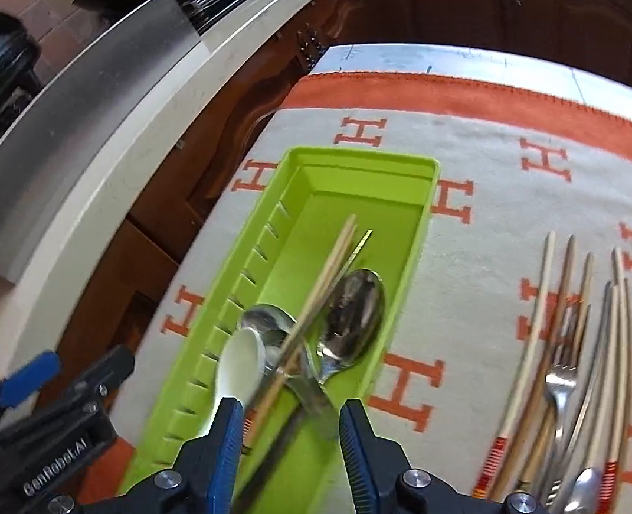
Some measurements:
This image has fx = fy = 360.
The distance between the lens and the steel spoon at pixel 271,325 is 9 inches.
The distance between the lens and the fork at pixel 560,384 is 7 inches.
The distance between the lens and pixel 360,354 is 9 inches.
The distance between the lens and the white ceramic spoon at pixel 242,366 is 9 inches.
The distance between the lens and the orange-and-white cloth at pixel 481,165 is 11 inches.
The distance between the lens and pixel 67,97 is 10 inches.
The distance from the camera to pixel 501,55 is 15 inches.
